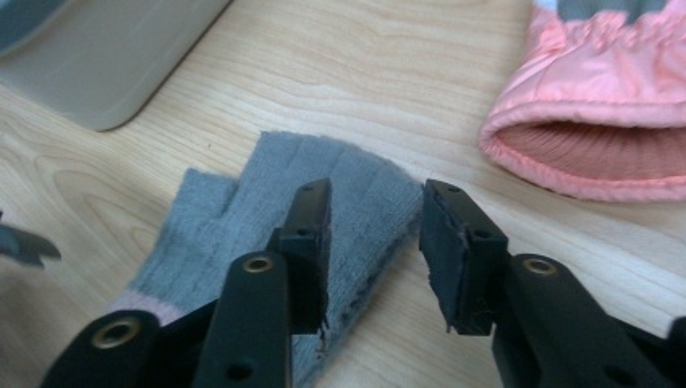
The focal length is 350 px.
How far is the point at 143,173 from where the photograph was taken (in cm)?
21.7

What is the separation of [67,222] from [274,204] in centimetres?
14.3

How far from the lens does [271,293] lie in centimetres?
6.3

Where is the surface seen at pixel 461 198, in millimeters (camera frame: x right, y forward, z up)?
(31, 93, -1)

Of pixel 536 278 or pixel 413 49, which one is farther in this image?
pixel 413 49

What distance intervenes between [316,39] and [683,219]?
21.2 centimetres

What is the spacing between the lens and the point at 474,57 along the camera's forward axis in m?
0.197

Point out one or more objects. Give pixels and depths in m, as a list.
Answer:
- fabric [359, 204]: 0.155 m

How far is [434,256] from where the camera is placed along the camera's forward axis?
95mm

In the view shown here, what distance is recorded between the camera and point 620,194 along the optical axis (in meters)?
0.136

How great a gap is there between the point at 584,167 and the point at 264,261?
5.30 inches

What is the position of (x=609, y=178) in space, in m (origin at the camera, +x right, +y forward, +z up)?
(0.105, 0.138, 0.006)

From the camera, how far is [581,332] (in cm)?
5.4

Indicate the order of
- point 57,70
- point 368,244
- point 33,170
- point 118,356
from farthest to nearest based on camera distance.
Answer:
point 33,170 → point 57,70 → point 368,244 → point 118,356

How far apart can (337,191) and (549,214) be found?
93 mm

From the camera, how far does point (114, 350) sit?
53 mm

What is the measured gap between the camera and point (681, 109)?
106mm

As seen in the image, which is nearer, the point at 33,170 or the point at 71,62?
the point at 71,62
